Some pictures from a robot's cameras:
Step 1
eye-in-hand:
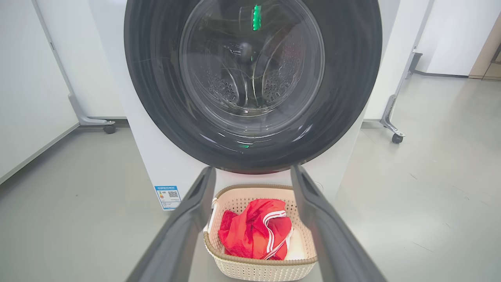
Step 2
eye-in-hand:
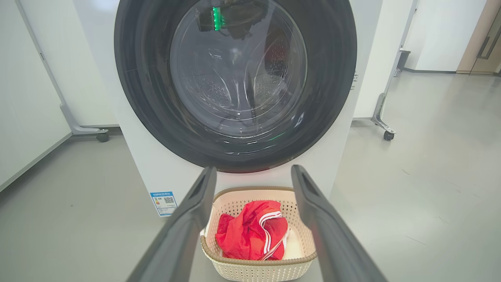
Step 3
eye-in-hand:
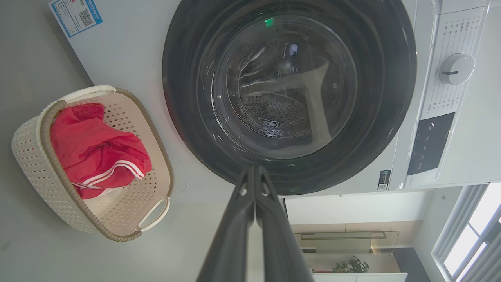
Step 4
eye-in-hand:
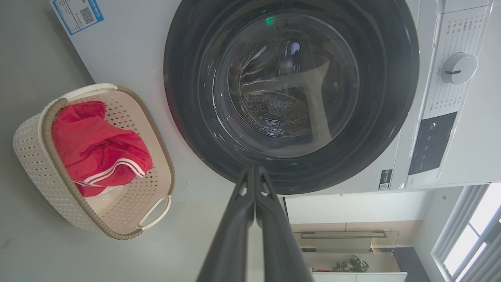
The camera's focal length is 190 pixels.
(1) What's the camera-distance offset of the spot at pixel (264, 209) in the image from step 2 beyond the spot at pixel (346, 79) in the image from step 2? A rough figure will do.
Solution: ~10 centimetres.
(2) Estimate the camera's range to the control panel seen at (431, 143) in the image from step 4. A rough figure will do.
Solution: ~33 centimetres.
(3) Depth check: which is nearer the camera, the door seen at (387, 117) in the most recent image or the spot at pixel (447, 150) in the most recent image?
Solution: The door seen at (387, 117) in the most recent image.
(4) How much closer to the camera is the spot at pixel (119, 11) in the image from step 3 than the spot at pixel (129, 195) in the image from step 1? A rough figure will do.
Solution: 40 centimetres.
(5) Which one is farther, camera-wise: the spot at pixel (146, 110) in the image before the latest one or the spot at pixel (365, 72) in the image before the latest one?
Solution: The spot at pixel (146, 110) in the image before the latest one.
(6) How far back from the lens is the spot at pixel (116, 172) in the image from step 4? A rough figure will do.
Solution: ~31 centimetres.
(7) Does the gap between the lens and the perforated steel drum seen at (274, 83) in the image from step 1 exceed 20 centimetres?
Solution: Yep.
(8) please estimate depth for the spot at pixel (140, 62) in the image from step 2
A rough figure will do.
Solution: ~36 centimetres.
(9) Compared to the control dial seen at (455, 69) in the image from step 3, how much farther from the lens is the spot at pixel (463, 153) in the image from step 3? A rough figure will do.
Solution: ~10 centimetres.
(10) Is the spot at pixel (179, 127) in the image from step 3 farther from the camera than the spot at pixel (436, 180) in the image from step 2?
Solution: Nope.
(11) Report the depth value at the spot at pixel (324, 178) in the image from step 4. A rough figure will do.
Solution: ~36 centimetres.
